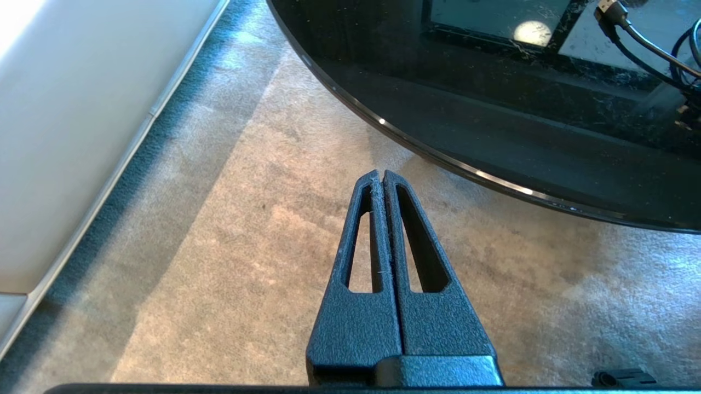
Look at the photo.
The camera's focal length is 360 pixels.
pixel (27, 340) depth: 0.751 meters
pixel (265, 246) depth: 0.739 meters
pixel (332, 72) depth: 0.333 meters
